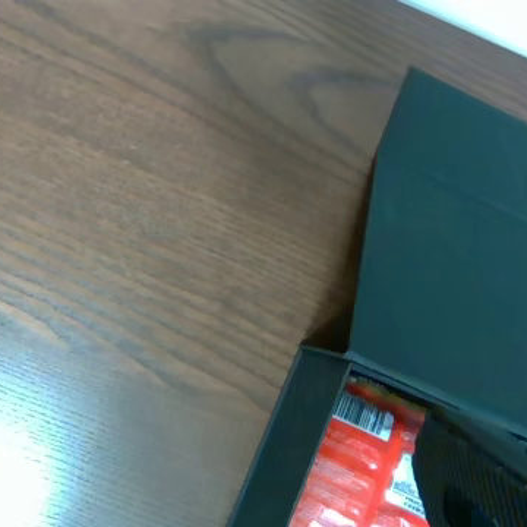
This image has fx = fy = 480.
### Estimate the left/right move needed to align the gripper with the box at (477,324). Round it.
19 cm right

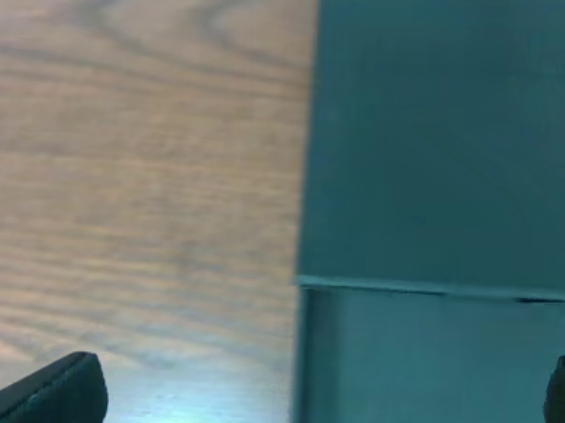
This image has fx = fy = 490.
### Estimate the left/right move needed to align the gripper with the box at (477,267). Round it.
9 cm right

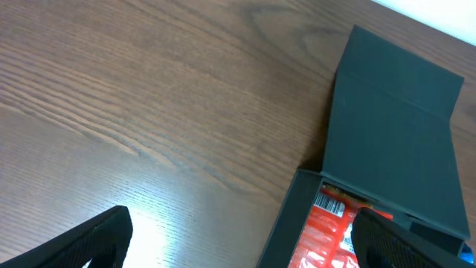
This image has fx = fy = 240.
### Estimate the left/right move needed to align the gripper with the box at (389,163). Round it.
19 cm right

